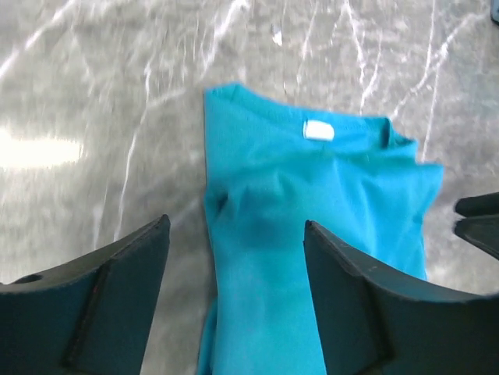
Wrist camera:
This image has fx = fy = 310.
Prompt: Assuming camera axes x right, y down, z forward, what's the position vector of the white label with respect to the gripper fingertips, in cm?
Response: 6.6, -6.7, 10.9

